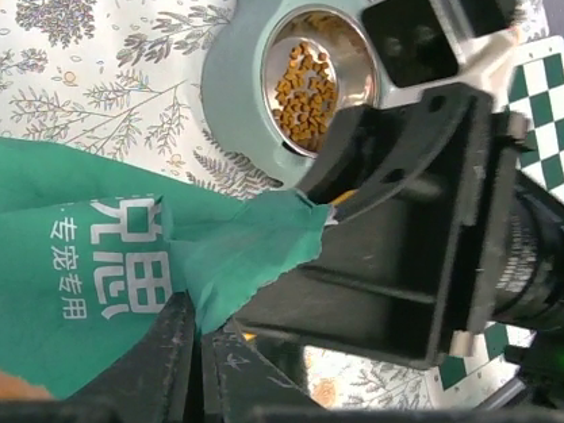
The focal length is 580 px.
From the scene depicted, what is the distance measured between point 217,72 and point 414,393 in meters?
0.369

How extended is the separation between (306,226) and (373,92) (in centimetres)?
35.9

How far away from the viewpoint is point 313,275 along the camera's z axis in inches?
7.65

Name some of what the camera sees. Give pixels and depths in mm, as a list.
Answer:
- teal feeder (238, 64): 442 mm

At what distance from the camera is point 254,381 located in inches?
3.41

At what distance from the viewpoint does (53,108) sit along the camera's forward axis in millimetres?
396

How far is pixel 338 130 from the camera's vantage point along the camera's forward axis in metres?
0.256

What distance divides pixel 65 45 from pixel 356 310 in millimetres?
308

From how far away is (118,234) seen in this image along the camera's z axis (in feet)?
0.494

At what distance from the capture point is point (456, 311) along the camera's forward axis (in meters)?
0.214

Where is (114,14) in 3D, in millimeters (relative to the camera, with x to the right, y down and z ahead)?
(-125, -146, 423)

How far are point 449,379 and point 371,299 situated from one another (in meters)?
0.459

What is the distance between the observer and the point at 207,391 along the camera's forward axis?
0.085 m

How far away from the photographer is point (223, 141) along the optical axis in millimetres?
466

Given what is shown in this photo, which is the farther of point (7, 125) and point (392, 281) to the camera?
point (7, 125)

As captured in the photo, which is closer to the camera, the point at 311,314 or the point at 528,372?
the point at 311,314

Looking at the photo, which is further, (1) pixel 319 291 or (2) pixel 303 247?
(1) pixel 319 291

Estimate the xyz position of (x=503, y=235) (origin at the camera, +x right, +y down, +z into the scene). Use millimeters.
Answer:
(79, 9, 221)
